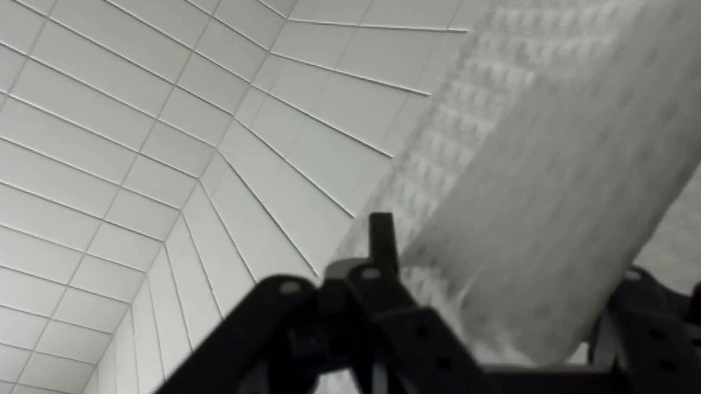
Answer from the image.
The tiled wall at (x=52, y=151) and the surface at (x=325, y=36) are 51cm apart.
Seen from the camera, the surface at (x=325, y=36) lies at a depth of 84cm.
Measured from the camera, the surface at (x=226, y=138) is 102cm away.
Between the surface at (x=303, y=185) and the surface at (x=191, y=115), the one lying at greater depth is the surface at (x=191, y=115).
The estimated depth of the tiled wall at (x=52, y=151) from the camera is 93cm.
